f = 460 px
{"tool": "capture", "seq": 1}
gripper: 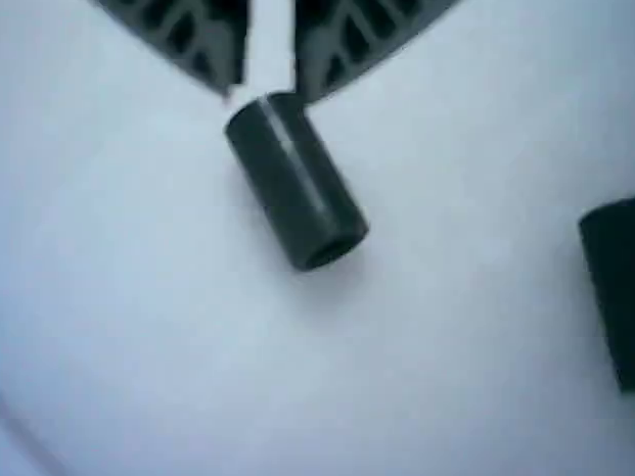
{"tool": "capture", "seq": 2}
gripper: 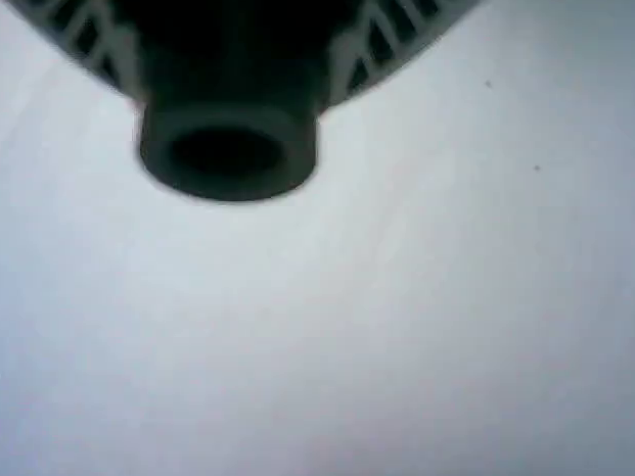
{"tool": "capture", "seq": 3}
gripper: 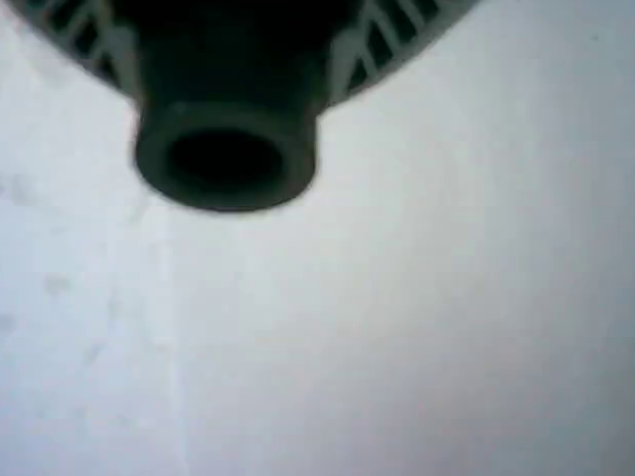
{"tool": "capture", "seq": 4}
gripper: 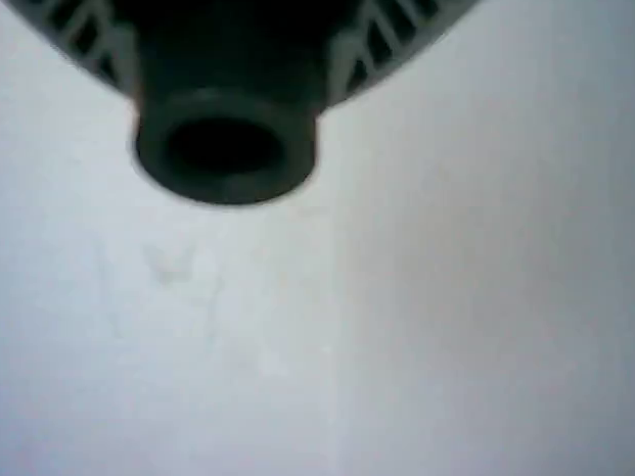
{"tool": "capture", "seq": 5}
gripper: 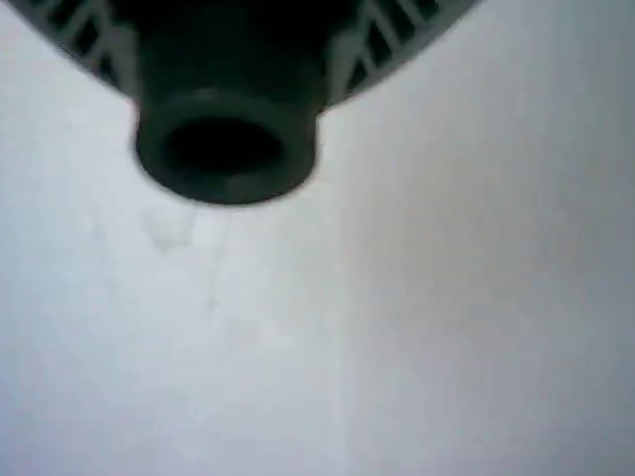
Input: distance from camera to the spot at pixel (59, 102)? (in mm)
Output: 256
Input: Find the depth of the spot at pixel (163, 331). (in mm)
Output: 239
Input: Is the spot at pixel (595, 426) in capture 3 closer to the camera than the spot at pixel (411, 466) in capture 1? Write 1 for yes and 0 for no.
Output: 1
